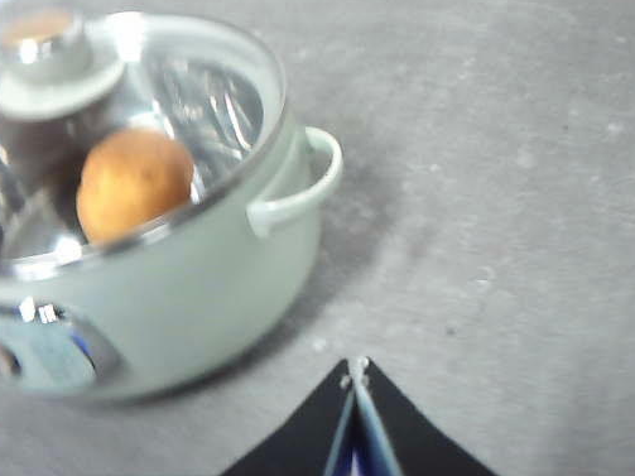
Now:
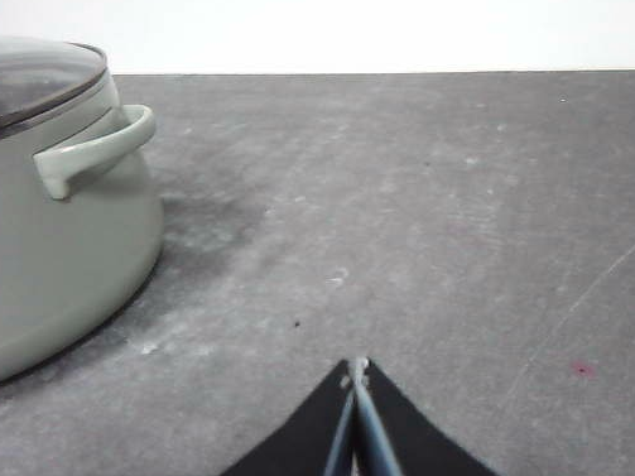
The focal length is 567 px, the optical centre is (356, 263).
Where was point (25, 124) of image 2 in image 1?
[239, 180]
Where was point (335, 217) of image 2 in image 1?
[473, 197]
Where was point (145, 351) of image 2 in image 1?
[317, 347]
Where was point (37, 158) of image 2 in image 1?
[249, 210]
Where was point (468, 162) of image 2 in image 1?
[612, 130]
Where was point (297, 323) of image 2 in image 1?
[451, 332]
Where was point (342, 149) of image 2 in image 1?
[471, 97]
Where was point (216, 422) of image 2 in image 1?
hidden
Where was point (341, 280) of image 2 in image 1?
[488, 283]
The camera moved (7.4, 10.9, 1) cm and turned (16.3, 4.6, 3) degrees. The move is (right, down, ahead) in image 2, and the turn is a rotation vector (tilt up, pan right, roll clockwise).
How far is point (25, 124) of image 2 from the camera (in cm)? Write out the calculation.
In image 1: (239, 180)
Lens distortion: small
With the camera's turn undone = (239, 180) rotated by (-16.3, -4.6, -3) degrees = (190, 350)
Disparity in y = 350 - 124 = 226 px
Pixels from centre = 350 - 263 = 87 px
Depth = (focal length · move down - pixels from centre · move ahead) / disparity = (567 · 10.9 - 87 · 1) / 226 = (6180.3 - 87) / 226 = 6093.3 / 226 = 27.0 cm
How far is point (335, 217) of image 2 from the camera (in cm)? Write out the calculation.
In image 1: (473, 197)
Lens distortion: small
With the camera's turn undone = (473, 197) rotated by (-16.3, -4.6, -3) degrees = (427, 354)
Disparity in y = 354 - 217 = 137 px
Pixels from centre = 354 - 263 = 91 px
Depth = (focal length · move down - pixels from centre · move ahead) / disparity = (567 · 10.9 - 91 · 1) / 137 = (6180.3 - 91) / 137 = 6089.3 / 137 = 44.4 cm
